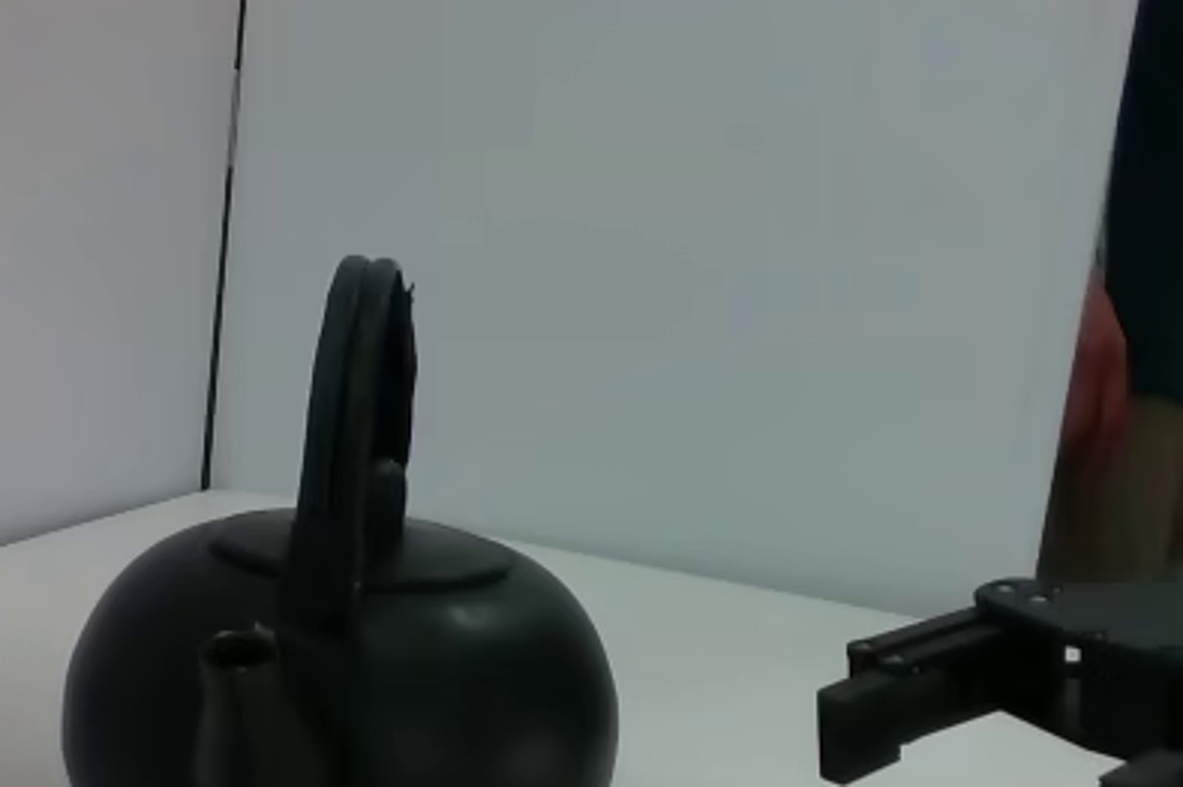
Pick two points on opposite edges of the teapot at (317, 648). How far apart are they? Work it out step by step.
True size ≈ 11.5 cm
Edge pixels: (71, 783), (503, 547)
Size in the image = √((503 - 71)² + (783 - 547)²) = 492 px
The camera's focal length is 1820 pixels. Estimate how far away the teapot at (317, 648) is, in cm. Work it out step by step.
Distance from the camera = focal length × true size / size in the image = 1820 × 11.5 / 492 = 42.5 cm
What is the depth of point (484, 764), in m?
0.41
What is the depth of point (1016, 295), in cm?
78.2
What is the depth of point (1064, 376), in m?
0.78
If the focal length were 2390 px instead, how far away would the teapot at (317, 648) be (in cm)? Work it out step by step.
Distance from the camera = focal length × true size / size in the image = 2390 × 11.5 / 492 = 55.9 cm
